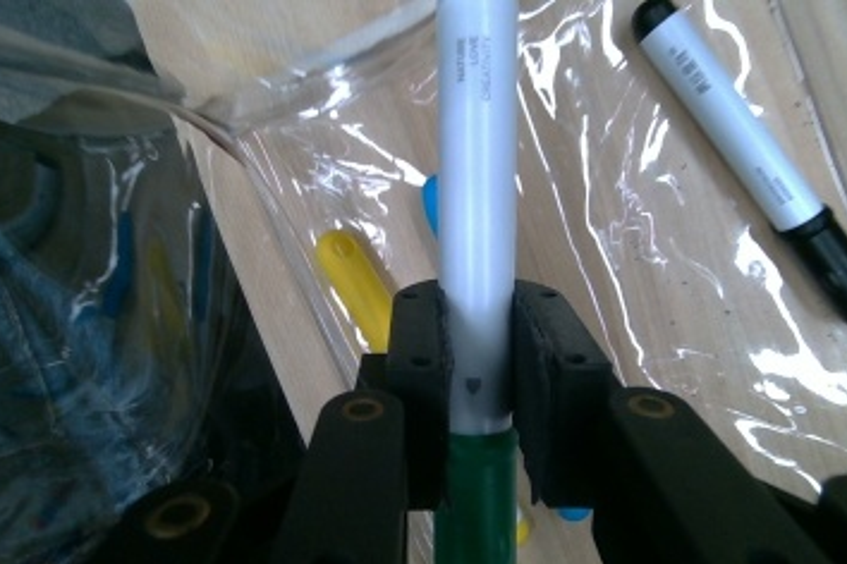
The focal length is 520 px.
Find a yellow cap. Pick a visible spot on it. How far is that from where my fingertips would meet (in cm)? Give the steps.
Where the fingertips would meet: at (470, 316), depth ≈ 11.2 cm
Yellow cap: at (355, 280), depth ≈ 18.8 cm
Forward = object depth - fingertip depth = 18.8 - 11.2 = 7.6 cm
Right of the fingertips ≈ -3.6 cm
Down from the fingertips ≈ -0.9 cm
Total distance = √(forward² + right² + down²) = √(7.6² + (-3.6)² + (-0.9)²) = 8.5 cm
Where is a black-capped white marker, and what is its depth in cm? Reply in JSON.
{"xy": [750, 154], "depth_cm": 17.0}
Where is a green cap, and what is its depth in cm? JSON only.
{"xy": [474, 500], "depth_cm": 9.4}
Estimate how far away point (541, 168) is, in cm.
18.8
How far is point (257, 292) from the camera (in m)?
0.203
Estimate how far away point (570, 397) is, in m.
0.076
